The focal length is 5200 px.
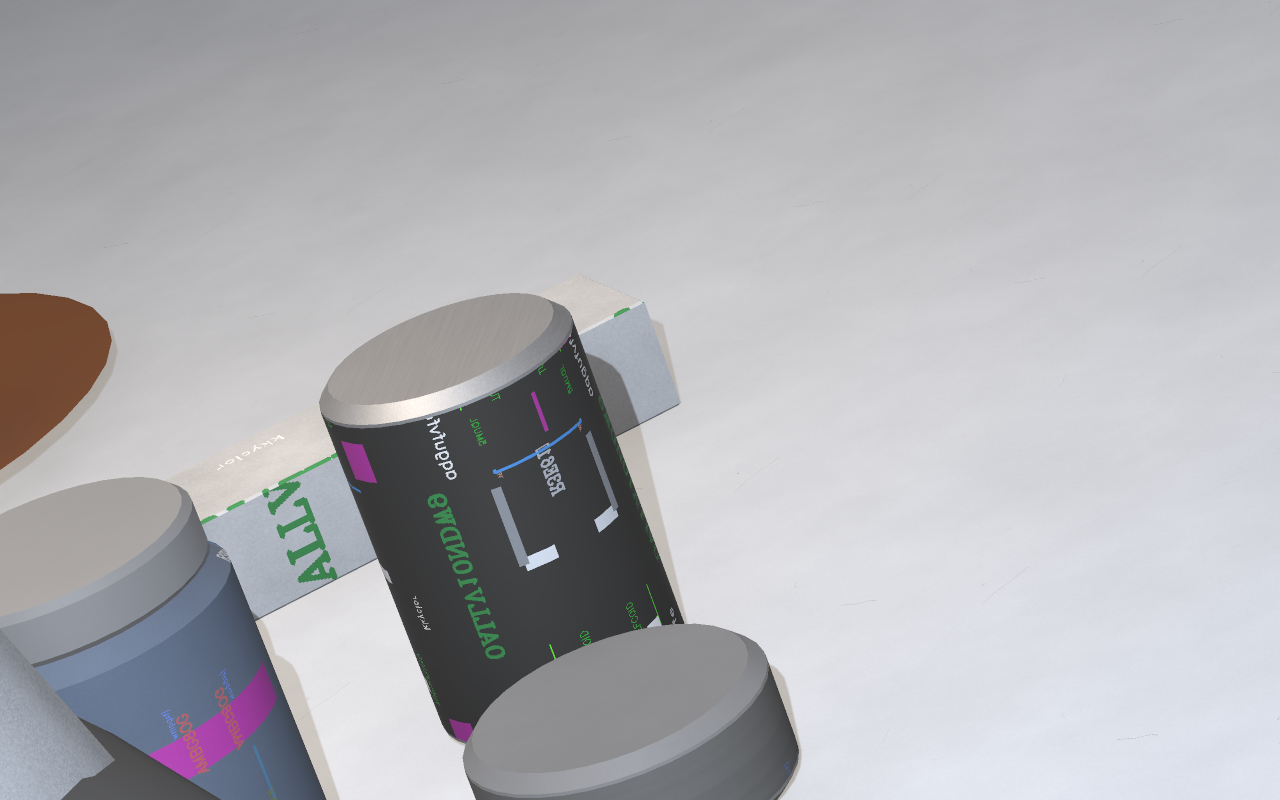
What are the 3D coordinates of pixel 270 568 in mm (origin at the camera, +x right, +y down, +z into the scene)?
(-113, 52, 1596)

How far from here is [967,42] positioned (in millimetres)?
1877

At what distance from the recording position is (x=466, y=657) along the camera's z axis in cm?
143.2

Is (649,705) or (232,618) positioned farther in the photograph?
(649,705)

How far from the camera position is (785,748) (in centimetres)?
136.3

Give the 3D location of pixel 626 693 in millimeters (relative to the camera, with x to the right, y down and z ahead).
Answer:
(-4, 77, 1369)

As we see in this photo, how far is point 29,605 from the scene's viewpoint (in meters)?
1.237

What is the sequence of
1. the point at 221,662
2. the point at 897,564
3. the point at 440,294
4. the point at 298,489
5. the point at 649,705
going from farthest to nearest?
the point at 440,294 → the point at 298,489 → the point at 897,564 → the point at 649,705 → the point at 221,662

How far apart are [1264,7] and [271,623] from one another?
442 mm

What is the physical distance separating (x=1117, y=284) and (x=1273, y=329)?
0.279ft

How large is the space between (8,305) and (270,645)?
37.1 cm

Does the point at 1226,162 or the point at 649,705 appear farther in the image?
the point at 1226,162

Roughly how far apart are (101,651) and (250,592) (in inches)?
13.96

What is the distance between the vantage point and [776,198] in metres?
1.792

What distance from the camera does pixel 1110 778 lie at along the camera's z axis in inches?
51.65

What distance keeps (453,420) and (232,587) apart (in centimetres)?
14.7

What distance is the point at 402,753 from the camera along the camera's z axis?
1.471 metres

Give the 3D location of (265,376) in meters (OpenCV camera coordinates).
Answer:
(-0.130, -0.008, 1.800)

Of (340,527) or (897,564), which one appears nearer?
(897,564)

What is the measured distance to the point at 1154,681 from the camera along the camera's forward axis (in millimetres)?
1354

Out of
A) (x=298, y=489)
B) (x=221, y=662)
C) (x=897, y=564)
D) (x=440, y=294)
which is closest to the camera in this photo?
(x=221, y=662)

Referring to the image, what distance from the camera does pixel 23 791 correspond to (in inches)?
40.13

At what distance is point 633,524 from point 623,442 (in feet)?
0.636
